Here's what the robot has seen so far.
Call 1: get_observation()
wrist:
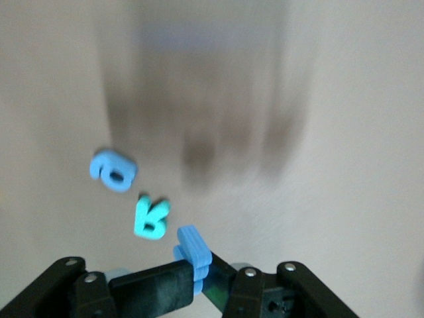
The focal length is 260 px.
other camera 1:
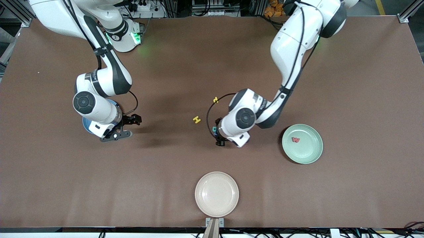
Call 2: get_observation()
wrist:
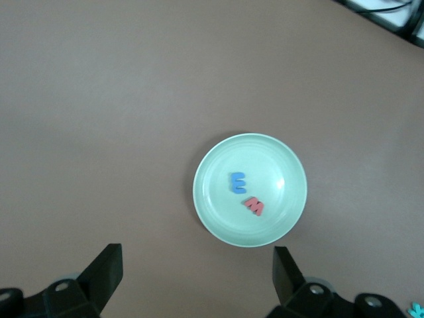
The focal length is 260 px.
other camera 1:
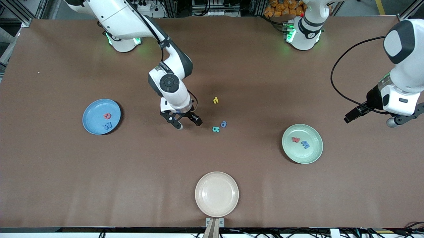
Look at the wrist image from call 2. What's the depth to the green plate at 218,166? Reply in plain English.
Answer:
The depth of the green plate at 218,166 is 46.3 cm.
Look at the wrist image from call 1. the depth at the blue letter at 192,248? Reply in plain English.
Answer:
The camera sees the blue letter at 192,248 at a depth of 12.7 cm.
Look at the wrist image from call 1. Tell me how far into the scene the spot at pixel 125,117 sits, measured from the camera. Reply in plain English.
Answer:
Measured from the camera, the spot at pixel 125,117 is 17.8 cm away.
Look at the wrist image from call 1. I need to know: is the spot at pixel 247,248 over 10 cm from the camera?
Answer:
Yep.
